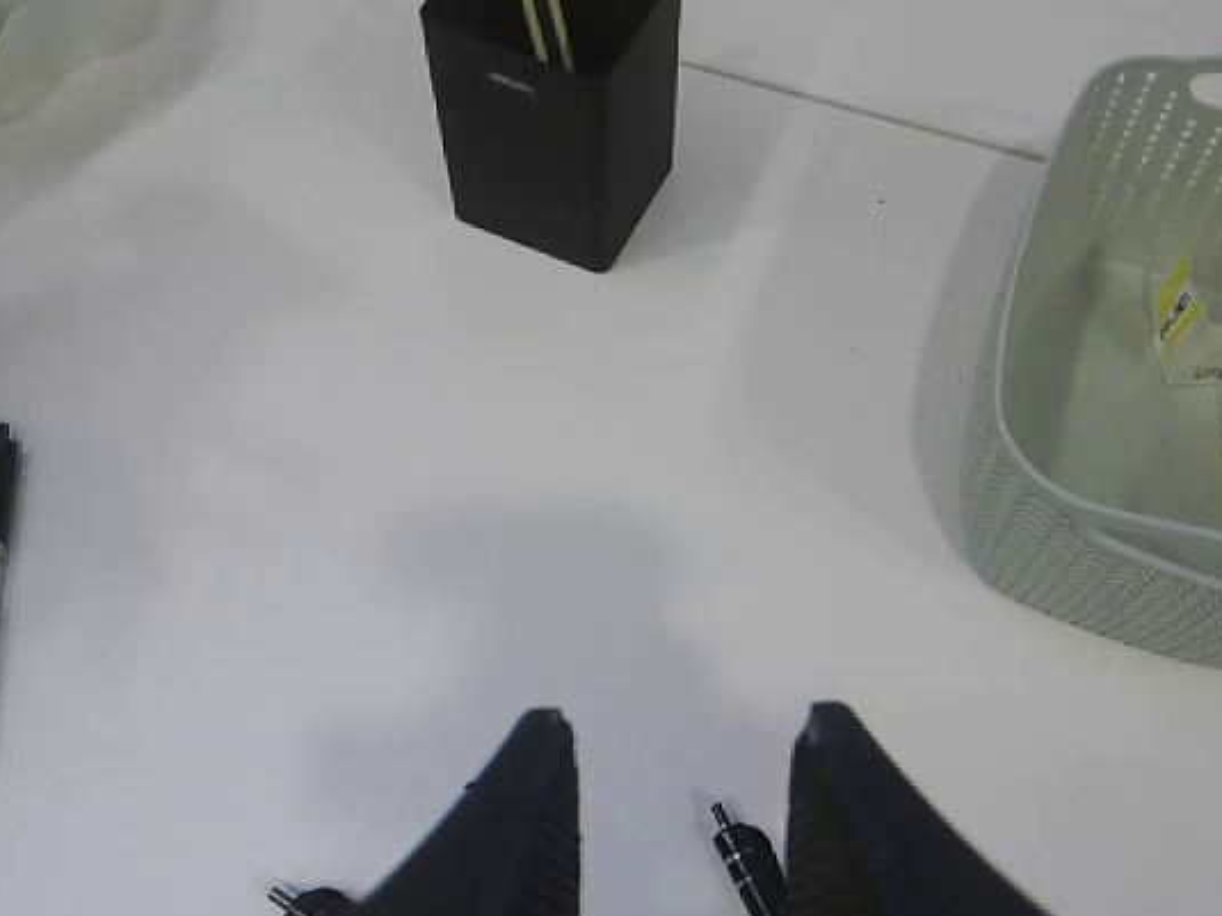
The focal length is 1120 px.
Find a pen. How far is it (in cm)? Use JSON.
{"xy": [752, 864], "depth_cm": 34.8}
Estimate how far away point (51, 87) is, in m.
0.516
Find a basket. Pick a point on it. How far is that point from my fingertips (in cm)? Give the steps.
Where the fingertips would meet: pixel (678, 738), depth ≈ 12.1 cm
Basket: pixel (983, 458), depth ≈ 36.2 cm
Forward = object depth - fingertip depth = 36.2 - 12.1 = 24.1 cm
Right of the fingertips ≈ 9.6 cm
Down from the fingertips ≈ -4.0 cm
Distance = sqrt(forward^2 + right^2 + down^2) = sqrt(24.1^2 + 9.6^2 + (-4.0)^2) = 26.2 cm
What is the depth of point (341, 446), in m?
0.428
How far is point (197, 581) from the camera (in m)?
0.399
